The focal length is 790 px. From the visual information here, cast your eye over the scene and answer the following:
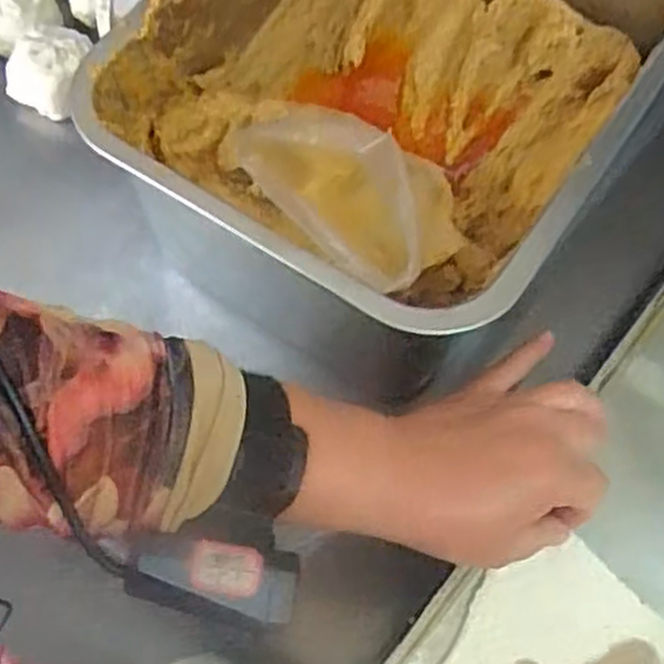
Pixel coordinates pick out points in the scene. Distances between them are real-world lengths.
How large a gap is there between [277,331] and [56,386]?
252mm

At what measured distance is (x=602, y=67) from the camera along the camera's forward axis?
0.535 m

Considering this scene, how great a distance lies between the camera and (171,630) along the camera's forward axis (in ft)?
3.721

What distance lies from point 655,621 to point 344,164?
28.2 cm

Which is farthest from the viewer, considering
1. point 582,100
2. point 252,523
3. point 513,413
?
point 582,100

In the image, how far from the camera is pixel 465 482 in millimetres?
353

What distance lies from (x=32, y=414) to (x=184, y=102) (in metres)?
0.277

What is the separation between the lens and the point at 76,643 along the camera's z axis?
1.115 m

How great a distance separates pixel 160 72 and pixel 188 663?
91.7 cm

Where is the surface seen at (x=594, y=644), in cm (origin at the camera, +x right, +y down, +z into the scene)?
(13.0, 15.6, 39.4)

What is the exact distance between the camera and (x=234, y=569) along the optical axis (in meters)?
0.313

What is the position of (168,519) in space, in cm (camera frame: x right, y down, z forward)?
(-6.7, 7.6, 31.4)

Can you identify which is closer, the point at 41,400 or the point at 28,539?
the point at 41,400

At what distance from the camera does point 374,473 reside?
348 millimetres

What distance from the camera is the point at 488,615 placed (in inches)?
15.65

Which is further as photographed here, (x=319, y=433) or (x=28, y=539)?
(x=28, y=539)

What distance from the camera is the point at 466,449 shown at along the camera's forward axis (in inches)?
14.05

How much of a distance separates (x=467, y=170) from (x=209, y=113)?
0.570 ft

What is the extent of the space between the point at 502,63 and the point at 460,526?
0.358m

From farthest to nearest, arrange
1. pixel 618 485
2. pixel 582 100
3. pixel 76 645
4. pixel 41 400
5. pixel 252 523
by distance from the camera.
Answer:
pixel 76 645 > pixel 582 100 > pixel 618 485 > pixel 252 523 > pixel 41 400

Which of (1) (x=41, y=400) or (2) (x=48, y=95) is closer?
(1) (x=41, y=400)

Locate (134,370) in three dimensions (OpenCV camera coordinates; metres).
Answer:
(-0.077, 0.015, 0.304)

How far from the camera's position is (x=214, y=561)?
1.022 ft
